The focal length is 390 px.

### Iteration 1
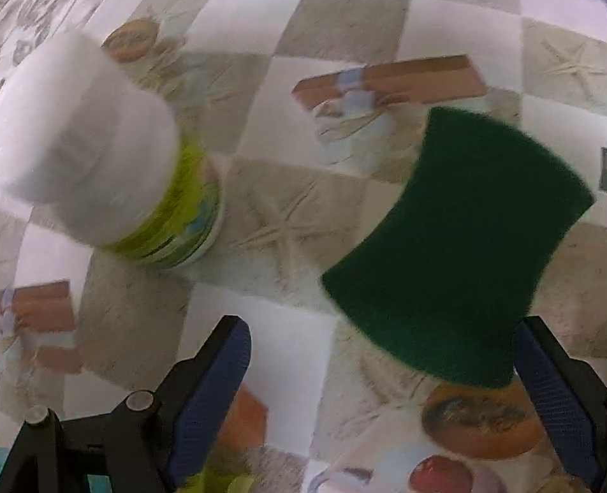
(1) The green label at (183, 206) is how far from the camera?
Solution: 13.6 cm
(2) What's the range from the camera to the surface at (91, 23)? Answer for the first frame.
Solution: 24.6 cm
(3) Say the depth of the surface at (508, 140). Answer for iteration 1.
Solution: 13.0 cm

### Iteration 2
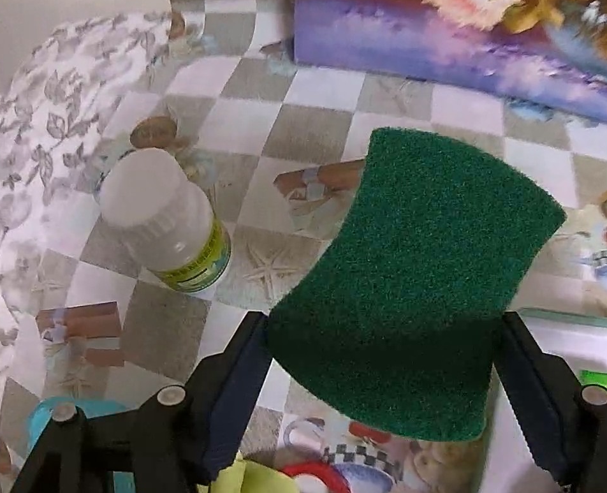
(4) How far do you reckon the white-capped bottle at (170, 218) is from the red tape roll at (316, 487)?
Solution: 18.0 cm
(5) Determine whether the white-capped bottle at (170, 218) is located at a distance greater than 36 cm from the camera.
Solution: No
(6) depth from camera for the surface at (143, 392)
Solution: 25.0 cm
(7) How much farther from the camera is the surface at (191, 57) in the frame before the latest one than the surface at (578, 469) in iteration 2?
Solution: 15.5 cm
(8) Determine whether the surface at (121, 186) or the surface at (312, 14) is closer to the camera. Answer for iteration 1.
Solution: The surface at (121, 186)

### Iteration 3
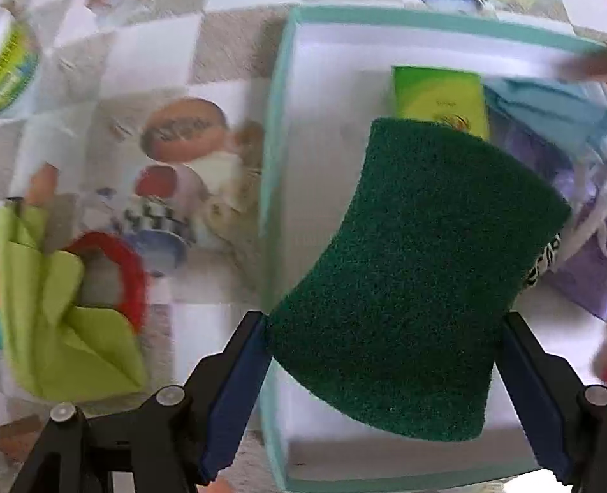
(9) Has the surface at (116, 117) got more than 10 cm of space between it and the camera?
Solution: Yes

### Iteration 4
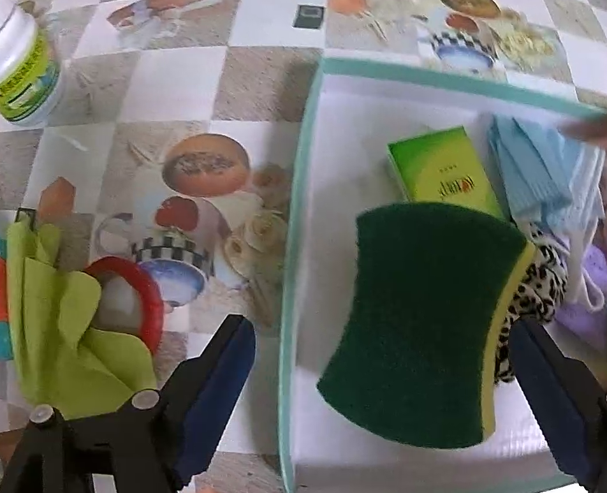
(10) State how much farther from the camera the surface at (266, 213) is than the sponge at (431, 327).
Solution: 7.2 cm
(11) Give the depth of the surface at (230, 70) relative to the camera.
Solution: 23.5 cm
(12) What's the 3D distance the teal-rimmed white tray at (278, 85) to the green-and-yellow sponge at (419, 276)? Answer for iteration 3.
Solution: 11.5 cm
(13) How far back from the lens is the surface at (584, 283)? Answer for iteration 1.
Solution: 13.7 cm
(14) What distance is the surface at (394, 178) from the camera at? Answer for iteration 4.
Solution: 21.2 cm
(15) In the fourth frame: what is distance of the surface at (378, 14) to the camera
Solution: 24.7 cm
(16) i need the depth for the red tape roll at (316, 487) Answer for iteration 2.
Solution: 21.3 cm
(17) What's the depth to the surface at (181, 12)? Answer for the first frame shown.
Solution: 22.3 cm
